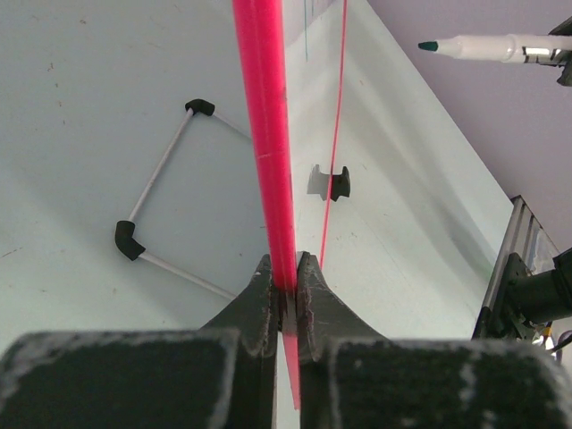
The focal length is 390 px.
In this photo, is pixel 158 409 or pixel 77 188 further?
pixel 77 188

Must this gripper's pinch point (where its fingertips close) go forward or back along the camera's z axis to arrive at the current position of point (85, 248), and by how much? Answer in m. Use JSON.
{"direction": "forward", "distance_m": 0.075}

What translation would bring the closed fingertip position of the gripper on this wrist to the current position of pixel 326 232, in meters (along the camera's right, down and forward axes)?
(0.036, -0.002, 0.209)

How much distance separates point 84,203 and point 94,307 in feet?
0.21

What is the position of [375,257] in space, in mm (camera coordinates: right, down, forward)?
(91, 44, 387)

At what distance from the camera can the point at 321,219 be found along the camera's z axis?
361mm

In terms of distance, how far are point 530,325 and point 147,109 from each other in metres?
0.53

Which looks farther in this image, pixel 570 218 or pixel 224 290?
pixel 570 218

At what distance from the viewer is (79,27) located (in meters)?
0.29

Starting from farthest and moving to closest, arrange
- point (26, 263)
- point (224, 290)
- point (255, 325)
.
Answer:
point (224, 290) → point (26, 263) → point (255, 325)

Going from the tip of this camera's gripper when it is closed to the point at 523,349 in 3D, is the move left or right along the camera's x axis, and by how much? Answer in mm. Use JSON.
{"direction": "right", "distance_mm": 19}

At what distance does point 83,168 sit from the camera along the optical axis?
0.802 ft

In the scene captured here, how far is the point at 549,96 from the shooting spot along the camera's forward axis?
647 millimetres

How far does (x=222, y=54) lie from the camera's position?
1.227 ft

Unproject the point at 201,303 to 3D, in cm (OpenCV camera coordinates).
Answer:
(-5.5, 5.8, 25.2)

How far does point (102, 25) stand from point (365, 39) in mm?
439

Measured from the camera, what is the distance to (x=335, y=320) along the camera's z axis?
0.08 meters

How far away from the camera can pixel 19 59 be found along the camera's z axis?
25.0 centimetres

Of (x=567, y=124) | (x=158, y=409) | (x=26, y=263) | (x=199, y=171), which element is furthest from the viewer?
(x=567, y=124)

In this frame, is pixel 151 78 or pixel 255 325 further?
pixel 151 78

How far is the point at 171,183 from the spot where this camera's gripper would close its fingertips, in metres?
0.16

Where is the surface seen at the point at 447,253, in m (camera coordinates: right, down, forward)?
(0.205, 0.050, 0.483)

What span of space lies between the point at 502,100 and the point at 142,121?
658 millimetres

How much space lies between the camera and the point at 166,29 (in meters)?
0.34

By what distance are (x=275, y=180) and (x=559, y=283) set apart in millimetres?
523

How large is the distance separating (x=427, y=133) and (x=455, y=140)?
0.10 m

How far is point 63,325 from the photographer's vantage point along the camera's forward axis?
0.660ft
